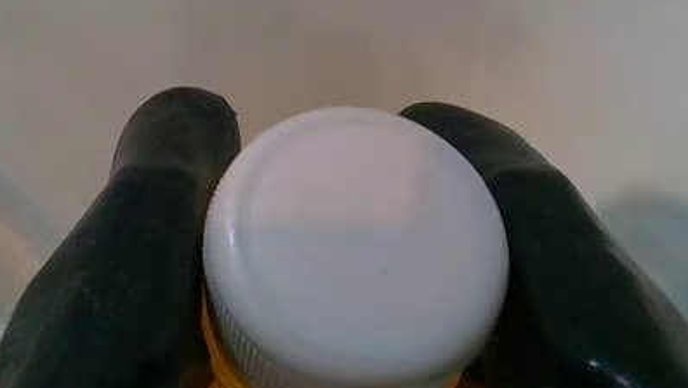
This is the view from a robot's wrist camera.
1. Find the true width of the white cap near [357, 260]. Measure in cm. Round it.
3 centimetres
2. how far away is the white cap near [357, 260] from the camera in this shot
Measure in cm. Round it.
6 centimetres
